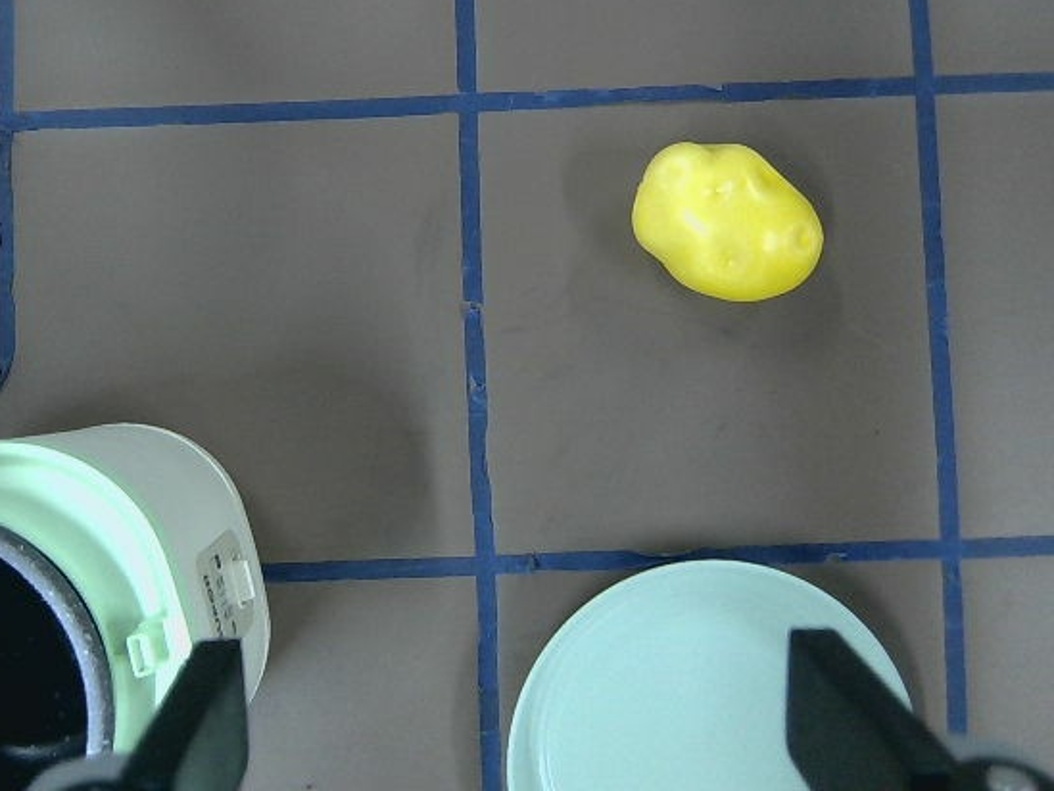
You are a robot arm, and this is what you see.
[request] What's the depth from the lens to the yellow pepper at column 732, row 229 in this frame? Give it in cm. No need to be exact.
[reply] Around 41 centimeters.
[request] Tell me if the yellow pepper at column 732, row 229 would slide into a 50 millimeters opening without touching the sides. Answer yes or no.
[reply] no
